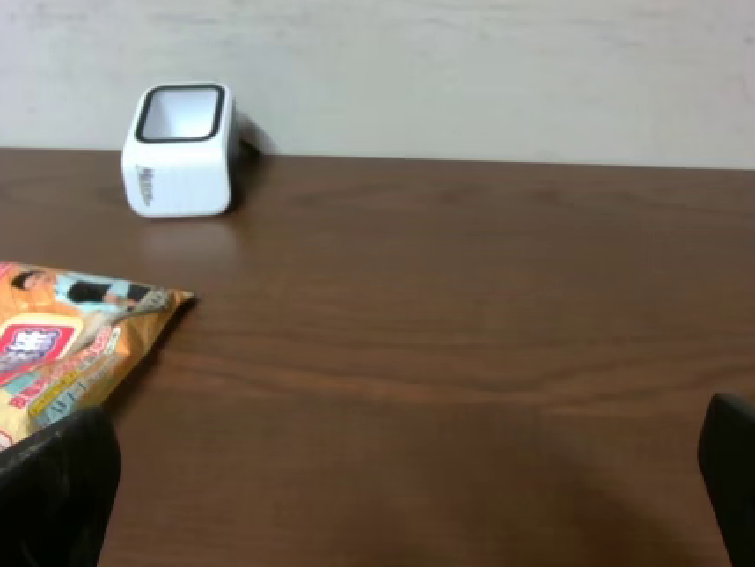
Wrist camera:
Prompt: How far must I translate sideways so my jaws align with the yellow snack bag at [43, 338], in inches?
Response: left by 8.1

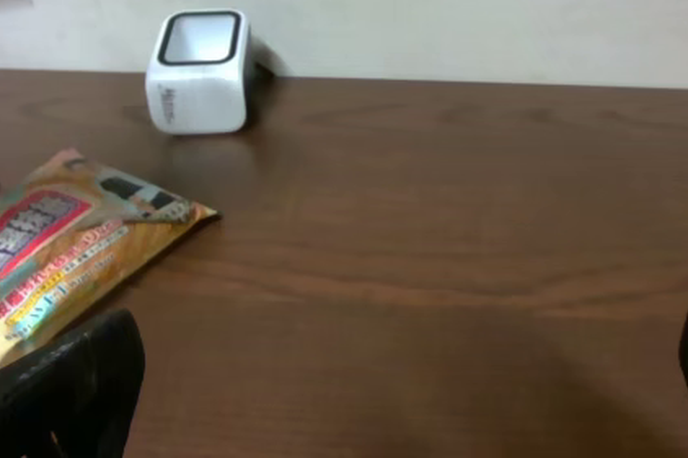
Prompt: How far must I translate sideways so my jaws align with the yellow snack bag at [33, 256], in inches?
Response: left by 8.6

